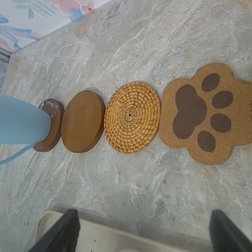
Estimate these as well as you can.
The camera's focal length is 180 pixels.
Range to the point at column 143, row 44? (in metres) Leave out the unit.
0.304
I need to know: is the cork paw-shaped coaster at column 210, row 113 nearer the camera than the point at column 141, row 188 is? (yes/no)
Yes.
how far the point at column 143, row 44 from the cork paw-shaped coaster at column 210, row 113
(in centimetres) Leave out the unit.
16.5
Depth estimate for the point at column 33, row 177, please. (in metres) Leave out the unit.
0.419
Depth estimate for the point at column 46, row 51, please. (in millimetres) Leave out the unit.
504
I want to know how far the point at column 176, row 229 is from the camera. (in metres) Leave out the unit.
0.219
